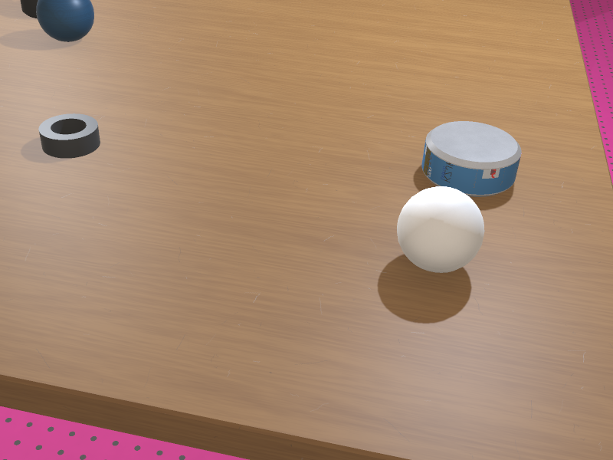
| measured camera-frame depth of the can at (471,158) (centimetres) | 62.9 |
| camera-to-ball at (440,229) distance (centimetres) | 51.3 |
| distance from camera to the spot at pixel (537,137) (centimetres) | 74.3 |
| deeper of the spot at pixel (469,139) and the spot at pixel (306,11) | spot at pixel (306,11) |
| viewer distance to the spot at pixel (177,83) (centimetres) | 81.4 |
